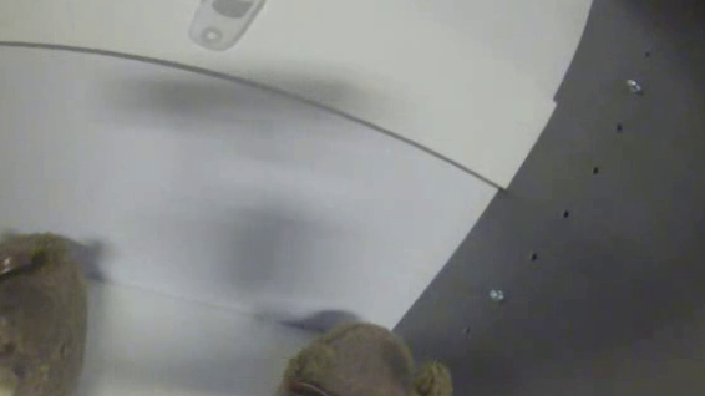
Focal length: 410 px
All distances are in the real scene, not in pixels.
- Distance, point (227,108) to point (508,168)?
- Just about 160 mm.
- Can you see whether point (381,157) or point (279,14) is farther from the camera?
- Point (381,157) is further.
- How far does the camera sit from point (104,82)?
- Its depth is about 169 mm.
- Say how far point (279,14) is from point (488,122).
- Best guess: 125 mm.
- Estimate, in the real 3D scene, the distance from point (104,82) to point (381,157).
- I get 148 mm.
- Please tell me the depth of point (508,168) as seen from the camera.
- Depth: 235 mm.
- depth from camera for point (227,108)
- Maybe 193 mm.
